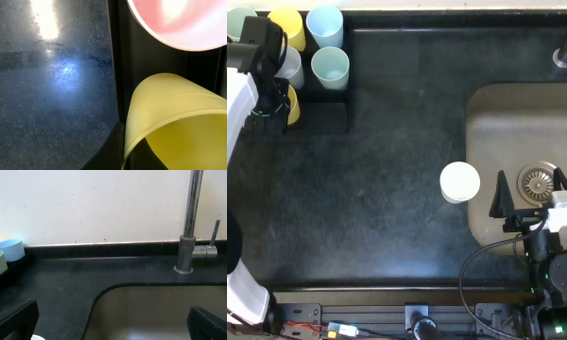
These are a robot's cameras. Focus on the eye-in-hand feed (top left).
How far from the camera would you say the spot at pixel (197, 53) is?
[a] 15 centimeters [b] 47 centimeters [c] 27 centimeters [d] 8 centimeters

a

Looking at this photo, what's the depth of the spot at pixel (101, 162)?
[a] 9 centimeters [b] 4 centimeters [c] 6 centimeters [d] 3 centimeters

c

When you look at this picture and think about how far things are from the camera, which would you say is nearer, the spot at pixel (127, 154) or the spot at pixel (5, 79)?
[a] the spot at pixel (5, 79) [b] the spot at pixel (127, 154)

b

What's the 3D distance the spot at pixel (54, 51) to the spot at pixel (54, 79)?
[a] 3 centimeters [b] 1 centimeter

a

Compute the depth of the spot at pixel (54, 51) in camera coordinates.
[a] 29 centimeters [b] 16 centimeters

b

